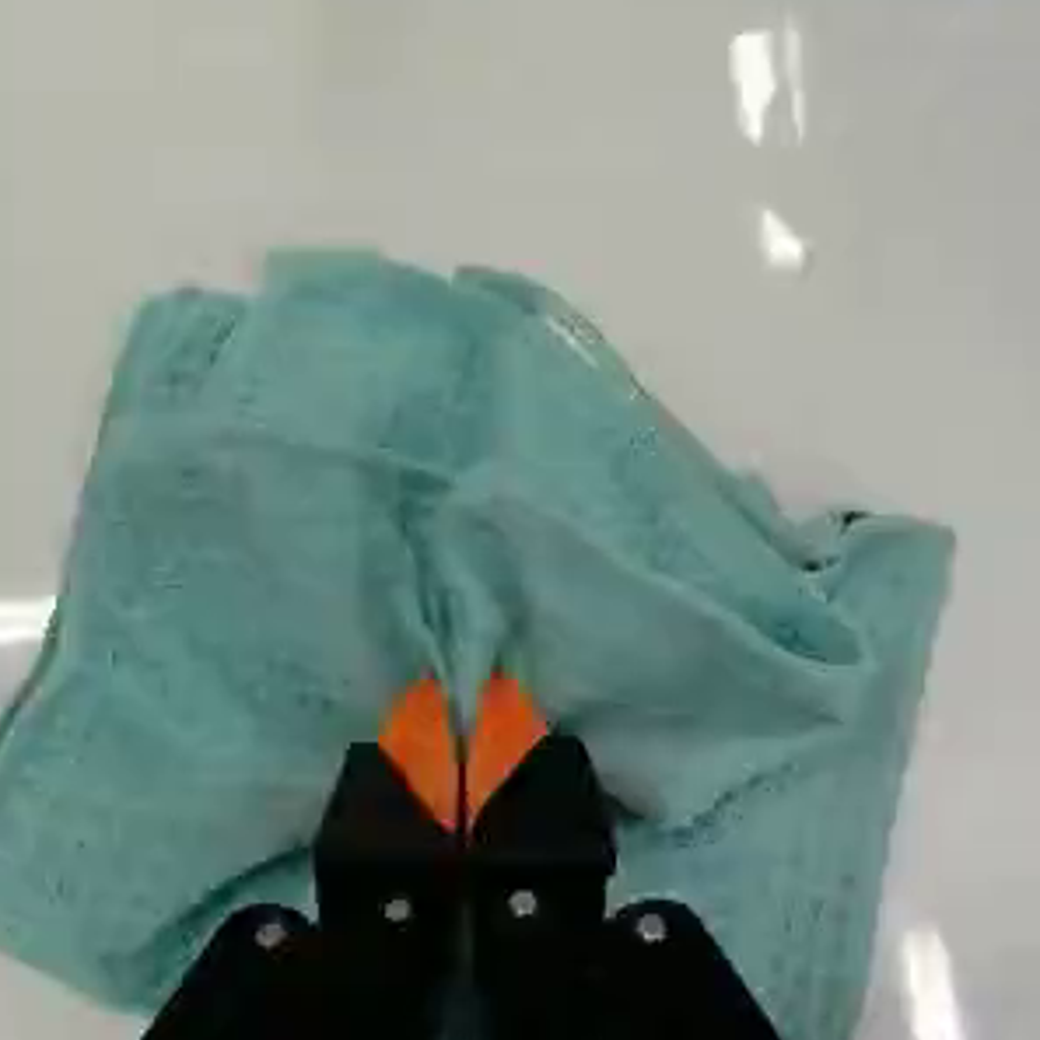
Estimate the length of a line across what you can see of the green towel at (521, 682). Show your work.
True size ~ 18.9 cm
Endpoints: (65, 589), (902, 760)
Size in pixels = sqrt((902 - 65)**2 + (760 - 589)**2) = 854 px
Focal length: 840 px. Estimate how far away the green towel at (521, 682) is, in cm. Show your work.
Depth = focal length * true size / size in pixels = 840 * 18.9 / 854 = 18.6 cm
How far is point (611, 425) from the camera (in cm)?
19.0
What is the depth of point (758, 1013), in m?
0.111
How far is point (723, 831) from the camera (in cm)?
17.7
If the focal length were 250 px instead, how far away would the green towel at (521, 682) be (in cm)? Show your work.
Depth = focal length * true size / size in pixels = 250 * 18.9 / 854 = 5.5 cm
